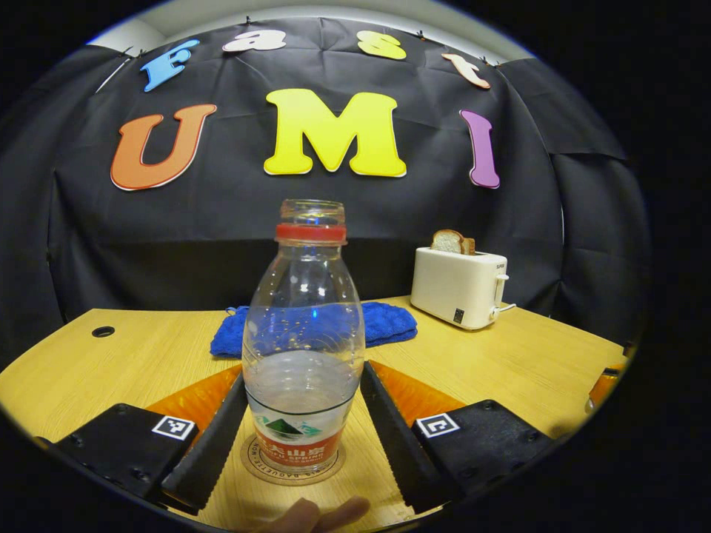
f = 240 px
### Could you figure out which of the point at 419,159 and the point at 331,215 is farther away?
point at 419,159

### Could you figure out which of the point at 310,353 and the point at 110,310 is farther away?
point at 110,310

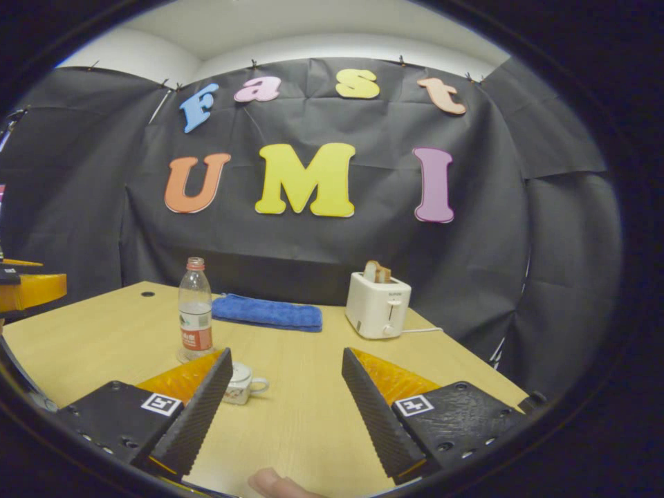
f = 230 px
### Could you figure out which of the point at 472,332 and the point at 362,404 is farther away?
point at 472,332

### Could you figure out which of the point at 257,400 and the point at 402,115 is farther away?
point at 402,115

